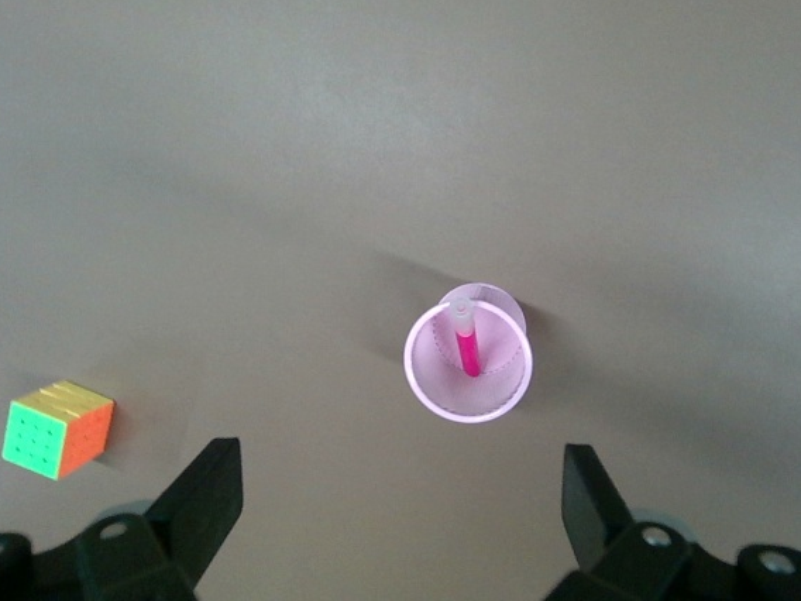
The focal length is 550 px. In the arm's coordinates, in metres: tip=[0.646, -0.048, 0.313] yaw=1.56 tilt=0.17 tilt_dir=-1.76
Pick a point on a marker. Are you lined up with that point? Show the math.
Marker: at (466, 346)
Going straight down, the gripper lands at: (486, 319)
Offset right in the picture: about -0.011 m
Offset up in the picture: about -0.010 m
Picture right, in the arm's axes = (cos(yaw), sin(yaw)) = (cos(1.56), sin(1.56)) = (0.011, 1.000)
Picture up, in the arm's axes = (-sin(yaw), cos(yaw)) = (-1.000, 0.011)
Move = offset right * picture right + offset up * picture up = -0.011 * (0.011, 1.000) + (-0.010) * (-1.000, 0.011) = (0.010, -0.011) m
Target = tip + move = (0.646, -0.048) + (0.010, -0.011) = (0.656, -0.059) m
Distance to move = sqrt(0.010^2 + (-0.011)^2) = 0.015 m
Lined up (within 0.02 m)? 0.015 < 0.02, so yes
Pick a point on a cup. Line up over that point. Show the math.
Cup: at (432, 398)
Going straight down, the gripper lands at: (486, 319)
Offset right in the picture: about -0.035 m
Offset up in the picture: about -0.045 m
Picture right, in the arm's axes = (cos(yaw), sin(yaw)) = (cos(1.56), sin(1.56)) = (0.011, 1.000)
Picture up, in the arm's axes = (-sin(yaw), cos(yaw)) = (-1.000, 0.011)
Move = offset right * picture right + offset up * picture up = -0.035 * (0.011, 1.000) + (-0.045) * (-1.000, 0.011) = (0.045, -0.035) m
Target = tip + move = (0.646, -0.048) + (0.045, -0.035) = (0.691, -0.083) m
Distance to move = sqrt(0.045^2 + (-0.035)^2) = 0.057 m
Lined up already (within 0.02 m)? 0.057 >= 0.02, so no
